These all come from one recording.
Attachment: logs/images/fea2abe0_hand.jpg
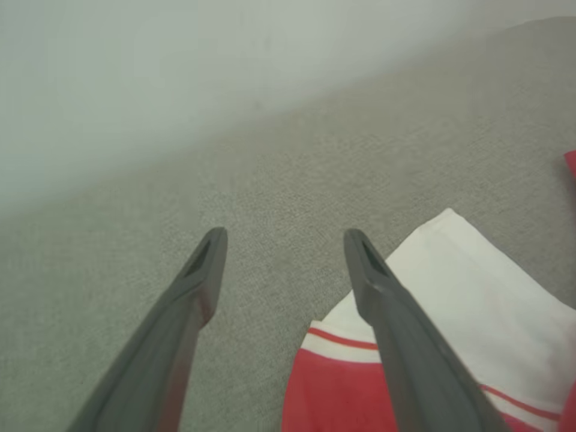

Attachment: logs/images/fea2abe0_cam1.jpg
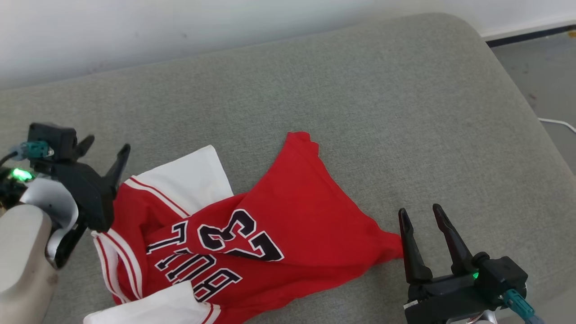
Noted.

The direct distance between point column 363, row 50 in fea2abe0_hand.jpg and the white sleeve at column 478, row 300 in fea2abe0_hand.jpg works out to 46 cm.
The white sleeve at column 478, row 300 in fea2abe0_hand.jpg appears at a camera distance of 17 cm.
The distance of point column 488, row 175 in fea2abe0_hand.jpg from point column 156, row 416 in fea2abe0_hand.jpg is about 27 cm.
